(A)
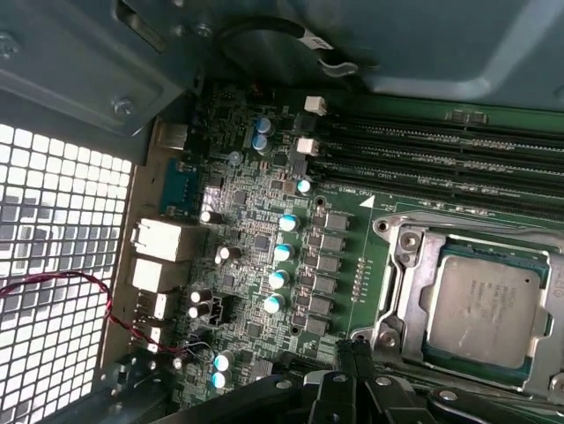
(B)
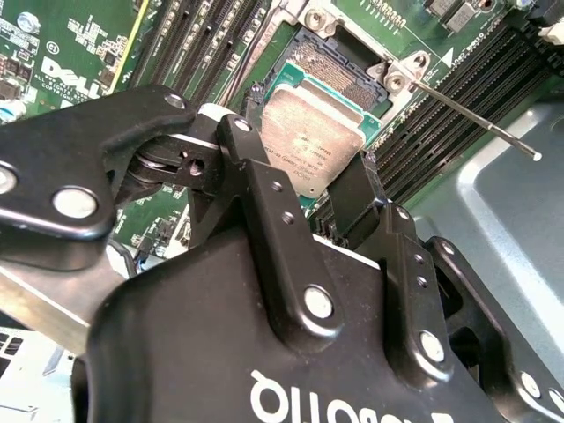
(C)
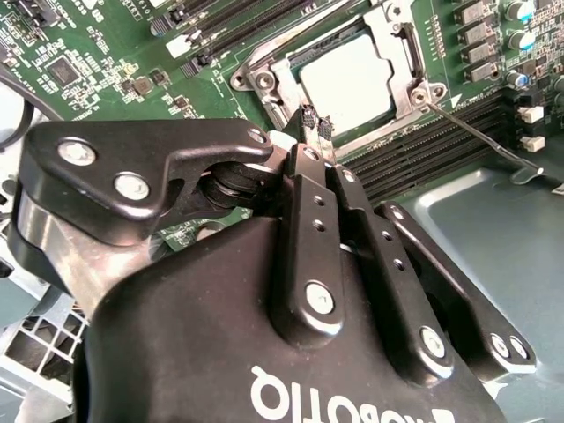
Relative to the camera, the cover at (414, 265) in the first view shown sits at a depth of 6.2 inches.
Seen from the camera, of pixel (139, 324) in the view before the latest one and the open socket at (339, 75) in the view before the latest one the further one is the open socket at (339, 75) in the view before the latest one.
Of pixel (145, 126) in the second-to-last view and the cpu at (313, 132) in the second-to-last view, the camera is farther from the cpu at (313, 132) in the second-to-last view.
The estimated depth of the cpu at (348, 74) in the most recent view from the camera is 6.9 inches.
